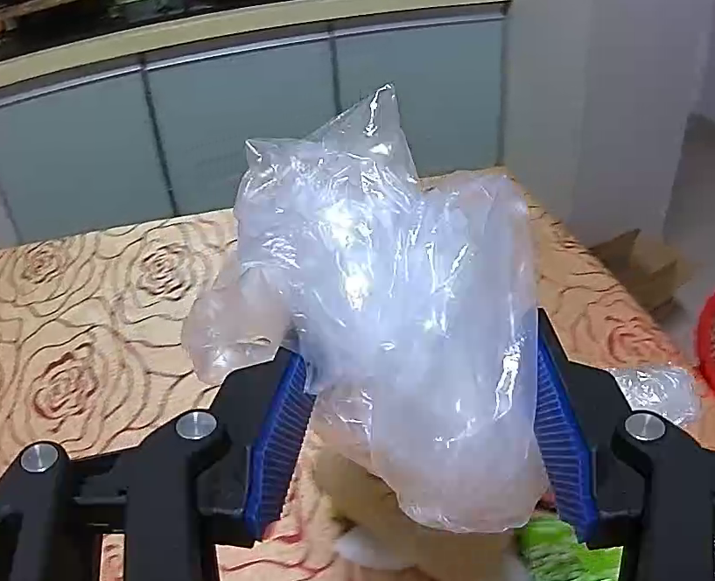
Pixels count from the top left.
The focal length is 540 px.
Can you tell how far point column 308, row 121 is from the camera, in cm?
103 centimetres
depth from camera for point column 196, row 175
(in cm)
103 centimetres
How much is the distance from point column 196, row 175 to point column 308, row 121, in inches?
10 inches
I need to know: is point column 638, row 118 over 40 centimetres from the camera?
yes
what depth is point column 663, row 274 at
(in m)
1.03 metres
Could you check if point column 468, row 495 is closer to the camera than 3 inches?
no
